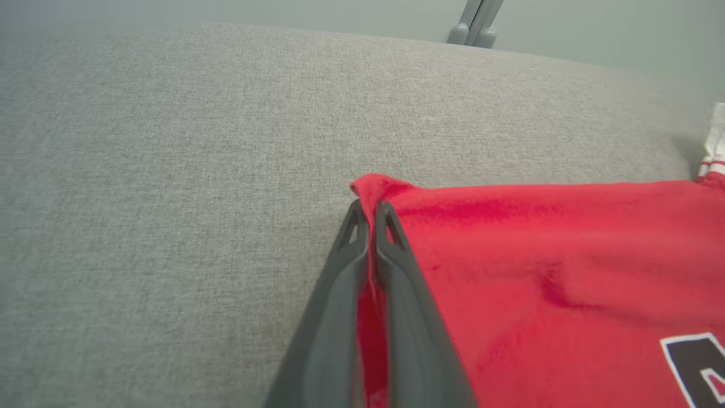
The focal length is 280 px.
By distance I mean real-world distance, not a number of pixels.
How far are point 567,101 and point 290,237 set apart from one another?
25.3 cm

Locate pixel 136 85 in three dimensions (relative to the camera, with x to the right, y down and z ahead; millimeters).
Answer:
(-143, -67, 169)

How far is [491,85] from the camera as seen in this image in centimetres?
22.7

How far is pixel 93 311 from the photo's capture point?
102 millimetres

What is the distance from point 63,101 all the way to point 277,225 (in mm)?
159

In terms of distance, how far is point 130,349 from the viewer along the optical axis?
0.319 feet

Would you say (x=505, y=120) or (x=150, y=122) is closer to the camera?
(x=150, y=122)

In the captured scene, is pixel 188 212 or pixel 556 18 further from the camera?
pixel 556 18

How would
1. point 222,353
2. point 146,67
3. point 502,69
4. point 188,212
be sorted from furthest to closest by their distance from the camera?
point 502,69, point 146,67, point 188,212, point 222,353

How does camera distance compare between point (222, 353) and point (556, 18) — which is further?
point (556, 18)

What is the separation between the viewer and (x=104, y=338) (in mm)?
98

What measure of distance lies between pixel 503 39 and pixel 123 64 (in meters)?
0.70

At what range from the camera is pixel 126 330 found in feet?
0.33

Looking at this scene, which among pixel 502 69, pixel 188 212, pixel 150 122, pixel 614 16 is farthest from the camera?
pixel 614 16

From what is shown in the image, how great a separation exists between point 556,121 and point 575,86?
0.08 meters

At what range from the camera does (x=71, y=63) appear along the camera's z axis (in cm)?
17.6

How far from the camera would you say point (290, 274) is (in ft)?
0.39

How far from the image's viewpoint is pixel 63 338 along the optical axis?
96mm

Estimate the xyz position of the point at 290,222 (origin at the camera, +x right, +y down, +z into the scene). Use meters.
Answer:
(-0.034, 0.015, 0.131)

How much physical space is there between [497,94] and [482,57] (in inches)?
2.46

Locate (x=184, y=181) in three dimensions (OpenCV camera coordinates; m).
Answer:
(-0.089, -0.006, 0.136)

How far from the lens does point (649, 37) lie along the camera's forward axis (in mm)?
622

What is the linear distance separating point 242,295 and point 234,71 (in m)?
0.15
